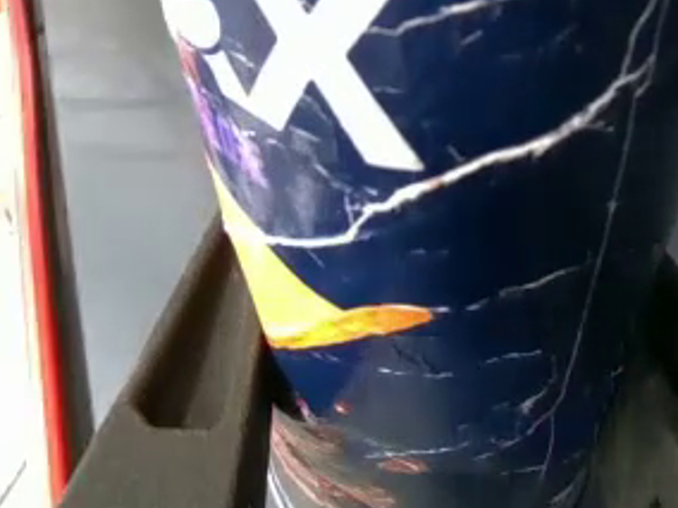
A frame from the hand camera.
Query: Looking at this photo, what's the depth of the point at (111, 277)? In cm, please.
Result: approximately 24.4 centimeters
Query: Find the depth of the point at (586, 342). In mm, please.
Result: approximately 81 millimeters
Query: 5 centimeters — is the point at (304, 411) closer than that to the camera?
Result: no
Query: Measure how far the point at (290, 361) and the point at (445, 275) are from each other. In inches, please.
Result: approximately 1.1 inches
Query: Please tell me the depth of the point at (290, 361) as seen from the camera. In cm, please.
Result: approximately 8.8 centimeters
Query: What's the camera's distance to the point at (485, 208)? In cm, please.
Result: approximately 6.2 centimeters
